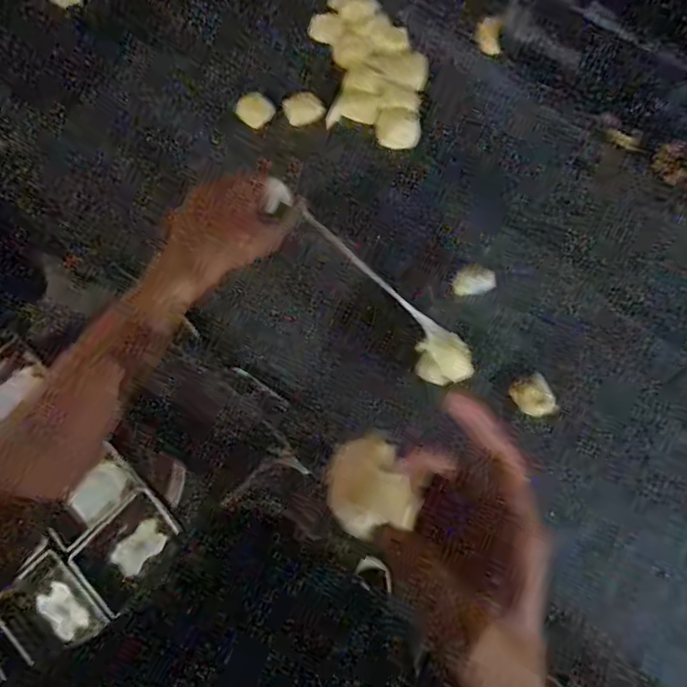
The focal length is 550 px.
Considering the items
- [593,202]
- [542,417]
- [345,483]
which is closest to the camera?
[345,483]

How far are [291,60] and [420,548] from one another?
0.591 m

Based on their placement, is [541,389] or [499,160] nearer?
[541,389]

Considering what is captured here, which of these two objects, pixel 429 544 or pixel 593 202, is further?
pixel 593 202

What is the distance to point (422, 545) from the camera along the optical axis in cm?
33.5

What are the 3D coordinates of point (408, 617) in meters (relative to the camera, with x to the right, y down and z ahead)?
(0.038, 0.160, 0.326)

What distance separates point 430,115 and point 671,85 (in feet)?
0.879

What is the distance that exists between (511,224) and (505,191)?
4.3 centimetres

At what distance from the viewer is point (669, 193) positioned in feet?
2.064

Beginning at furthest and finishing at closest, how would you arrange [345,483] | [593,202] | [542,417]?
[593,202] > [542,417] > [345,483]

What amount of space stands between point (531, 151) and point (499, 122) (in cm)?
5.4

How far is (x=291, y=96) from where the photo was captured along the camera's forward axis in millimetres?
673

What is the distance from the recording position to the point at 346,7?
69.2 cm

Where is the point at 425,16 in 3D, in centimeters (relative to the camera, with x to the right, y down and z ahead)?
(10.5, -41.4, 69.9)

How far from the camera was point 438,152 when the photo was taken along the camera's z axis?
0.665 m

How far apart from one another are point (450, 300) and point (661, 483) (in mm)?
263

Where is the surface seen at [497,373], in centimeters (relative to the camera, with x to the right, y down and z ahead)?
(16.5, 3.2, 59.5)

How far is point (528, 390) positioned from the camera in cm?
58.4

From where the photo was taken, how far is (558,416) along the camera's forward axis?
567 millimetres

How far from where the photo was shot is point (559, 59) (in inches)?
26.33

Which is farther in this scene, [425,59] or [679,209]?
[425,59]

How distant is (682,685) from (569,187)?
492mm

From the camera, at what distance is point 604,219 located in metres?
0.636
